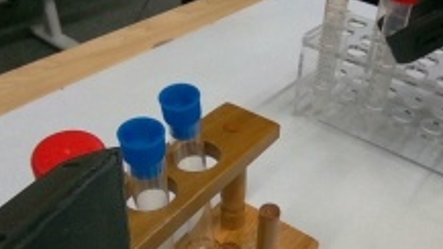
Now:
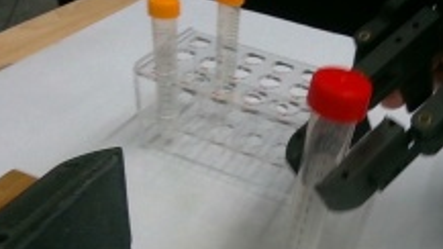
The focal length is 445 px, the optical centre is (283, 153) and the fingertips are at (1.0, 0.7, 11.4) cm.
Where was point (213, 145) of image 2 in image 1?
[361, 118]
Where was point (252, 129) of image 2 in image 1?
[407, 103]
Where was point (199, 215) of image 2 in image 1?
[349, 177]
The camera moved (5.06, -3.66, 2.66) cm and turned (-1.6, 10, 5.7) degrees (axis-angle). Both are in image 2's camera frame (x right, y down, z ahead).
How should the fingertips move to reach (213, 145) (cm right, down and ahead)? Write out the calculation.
Match in image 1: (361, 118)
Lens distortion: small
Corrected for the turn = (361, 118) rotated by (1.6, -10, -5.7) degrees = (278, 102)
Parallax in x = 278 - 213 = 65 px
Pixels from centre = 278 - 283 = -5 px
Depth = (focal length × move right - pixels from centre × move ahead) / parallax = (445 × 5.06 - (-5) × 2.66) / 65 = (2251.7 - (-13.3)) / 65 = 2265 / 65 = 34.8 cm
Right of the camera = (x - centre x) × depth / focal length = (213 - 283) × 34.8 / 445 = -5.5 cm
Down from the camera = (y - centre y) × depth / focal length = (145 - 153) × 34.8 / 445 = -0.6 cm
Offset = (right, down, depth) - fingertips = (-5.5, -0.6, 34.8) - (1.0, 0.7, 11.4) = (-6.5, -1.3, 23.4) cm
Between the fingers? no
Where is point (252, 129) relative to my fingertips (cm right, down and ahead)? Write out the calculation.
Match in image 1: (407, 103)
Lens distortion: small
Corrected for the turn = (407, 103) rotated by (1.6, -10, -5.7) degrees = (321, 84)
Parallax in x = 321 - 252 = 69 px
Pixels from centre = 321 - 283 = 38 px
Depth = (focal length × move right - pixels from centre × move ahead) / parallax = (445 × 5.06 - 38 × 2.66) / 69 = (2251.7 - 101.08) / 69 = 2150.62 / 69 = 31.2 cm
Right of the camera = (x - centre x) × depth / focal length = (252 - 283) × 31.2 / 445 = -2.2 cm
Down from the camera = (y - centre y) × depth / focal length = (129 - 153) × 31.2 / 445 = -1.7 cm
Offset = (right, down, depth) - fingertips = (-2.2, -1.7, 31.2) - (1.0, 0.7, 11.4) = (-3.2, -2.4, 19.8) cm
Between the fingers? no
